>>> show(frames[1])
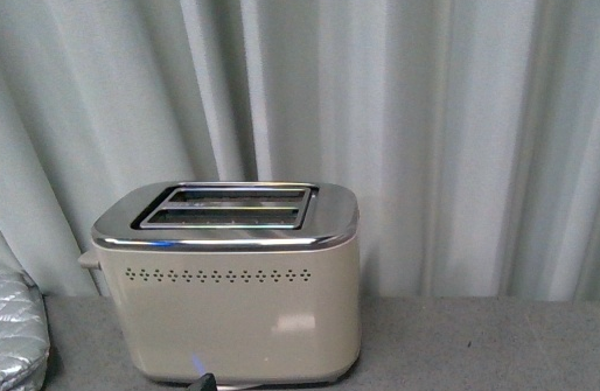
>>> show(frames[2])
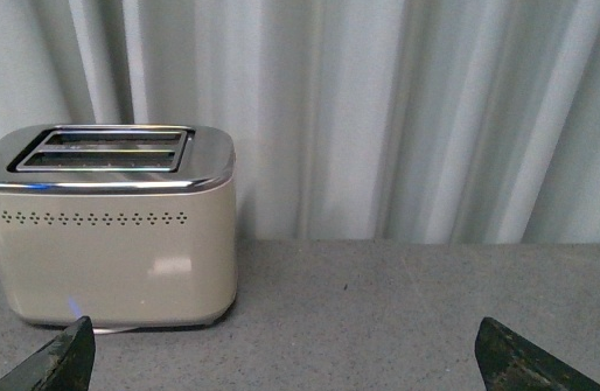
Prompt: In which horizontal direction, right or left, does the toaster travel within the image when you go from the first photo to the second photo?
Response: left

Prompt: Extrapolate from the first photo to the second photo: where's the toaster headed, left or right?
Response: left

